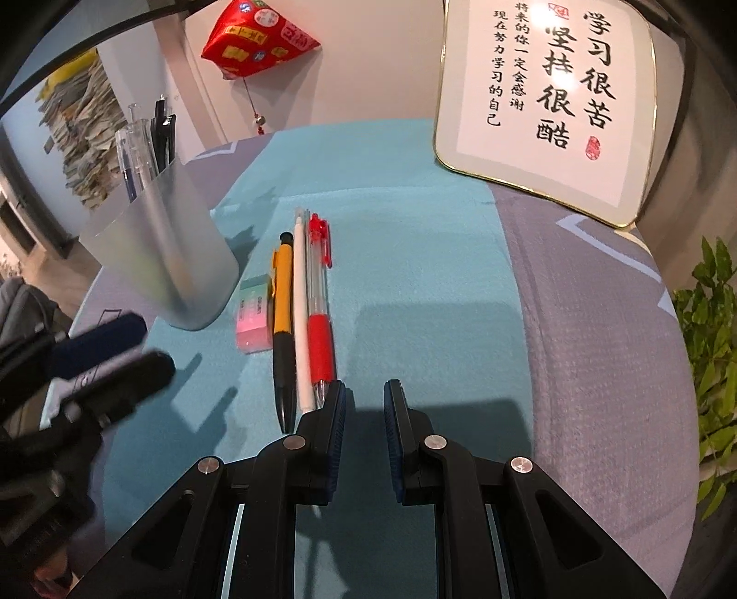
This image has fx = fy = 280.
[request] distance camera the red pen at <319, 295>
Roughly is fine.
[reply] From the look of it, the red pen at <319, 295> is 162mm from the camera.
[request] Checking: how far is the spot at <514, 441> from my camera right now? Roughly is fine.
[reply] From where the picture was taken, the spot at <514, 441> is about 108mm away.
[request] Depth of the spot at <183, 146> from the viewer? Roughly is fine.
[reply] The spot at <183, 146> sits 502mm from the camera.
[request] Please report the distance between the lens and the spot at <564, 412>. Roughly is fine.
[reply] The spot at <564, 412> sits 109mm from the camera.
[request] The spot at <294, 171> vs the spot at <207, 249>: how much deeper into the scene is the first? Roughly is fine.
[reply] The depth of the spot at <294, 171> exceeds that of the spot at <207, 249> by 102mm.
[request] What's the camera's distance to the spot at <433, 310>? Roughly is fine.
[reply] From the lens, the spot at <433, 310> is about 150mm away.
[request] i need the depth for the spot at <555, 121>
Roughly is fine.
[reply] The spot at <555, 121> lies at roughly 148mm from the camera.
